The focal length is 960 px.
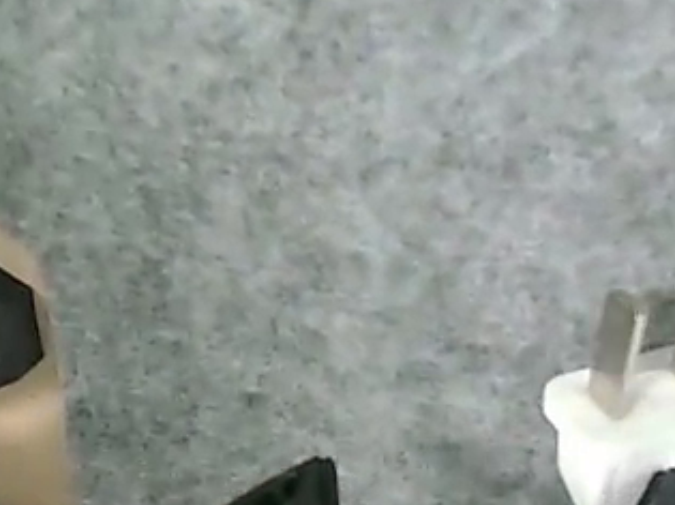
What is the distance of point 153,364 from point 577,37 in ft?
0.262

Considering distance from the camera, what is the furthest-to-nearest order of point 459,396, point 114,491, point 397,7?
point 114,491
point 459,396
point 397,7

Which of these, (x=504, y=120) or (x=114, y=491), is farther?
(x=114, y=491)

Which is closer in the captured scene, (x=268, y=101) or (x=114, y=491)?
(x=268, y=101)

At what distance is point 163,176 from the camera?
0.446ft

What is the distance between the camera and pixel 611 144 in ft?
0.381

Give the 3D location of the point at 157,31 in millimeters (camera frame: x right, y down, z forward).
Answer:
(-23, -28, 127)

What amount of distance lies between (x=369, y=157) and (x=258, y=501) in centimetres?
4.6

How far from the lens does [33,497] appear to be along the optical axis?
17.0 cm

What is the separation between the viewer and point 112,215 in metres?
0.141

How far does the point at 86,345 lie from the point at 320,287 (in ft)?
0.135

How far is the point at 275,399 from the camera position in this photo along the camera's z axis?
0.146 m

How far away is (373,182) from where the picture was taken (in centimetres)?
12.7

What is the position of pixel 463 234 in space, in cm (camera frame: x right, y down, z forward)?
(1.7, -0.2, 12.6)

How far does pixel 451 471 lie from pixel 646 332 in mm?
37

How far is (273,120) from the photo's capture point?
0.128 meters

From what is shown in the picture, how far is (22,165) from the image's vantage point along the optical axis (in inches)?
5.58

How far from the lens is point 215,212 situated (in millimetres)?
136

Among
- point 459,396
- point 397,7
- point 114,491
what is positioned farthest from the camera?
point 114,491

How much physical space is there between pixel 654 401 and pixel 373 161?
0.049 m

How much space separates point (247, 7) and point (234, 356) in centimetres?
5.1

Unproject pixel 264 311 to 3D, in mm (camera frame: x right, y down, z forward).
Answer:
(-11, 9, 140)
